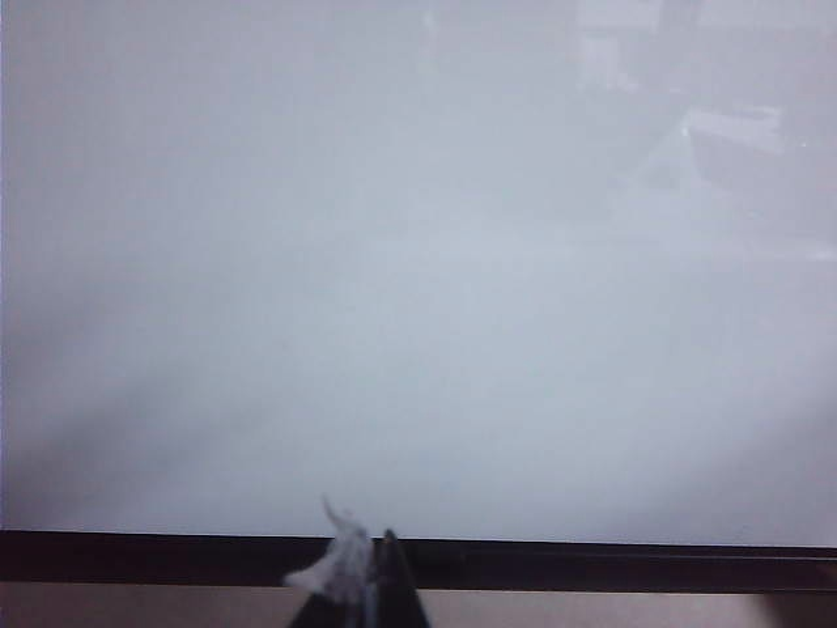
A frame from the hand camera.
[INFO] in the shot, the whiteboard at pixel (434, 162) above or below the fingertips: above
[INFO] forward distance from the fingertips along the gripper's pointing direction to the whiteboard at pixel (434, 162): 26.2 cm
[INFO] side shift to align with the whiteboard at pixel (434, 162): 1.0 cm right
